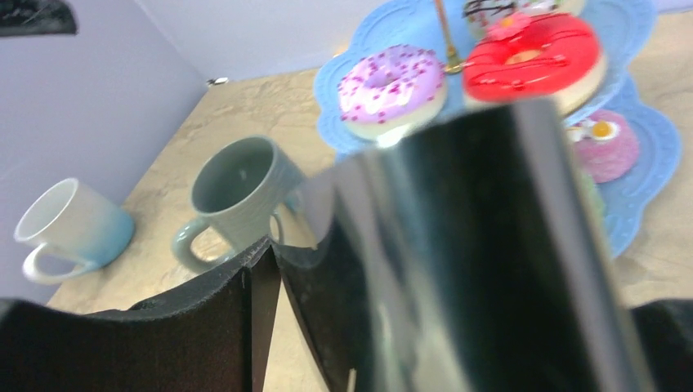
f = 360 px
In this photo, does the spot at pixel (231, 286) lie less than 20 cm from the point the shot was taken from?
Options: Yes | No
Yes
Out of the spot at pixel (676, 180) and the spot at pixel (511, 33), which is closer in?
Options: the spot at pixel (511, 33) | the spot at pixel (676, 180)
the spot at pixel (511, 33)
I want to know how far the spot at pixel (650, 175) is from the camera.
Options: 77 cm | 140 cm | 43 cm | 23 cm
23 cm
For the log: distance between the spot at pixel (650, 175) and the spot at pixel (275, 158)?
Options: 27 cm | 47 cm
27 cm
